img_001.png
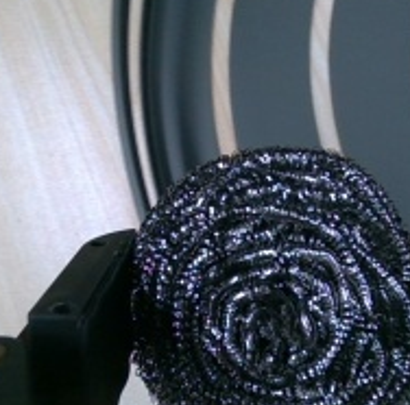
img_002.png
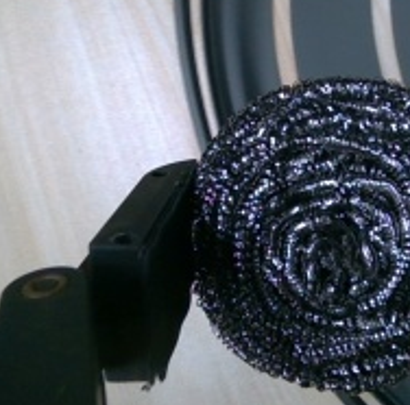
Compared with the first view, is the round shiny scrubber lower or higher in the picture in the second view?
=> Higher
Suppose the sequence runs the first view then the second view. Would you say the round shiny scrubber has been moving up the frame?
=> Yes
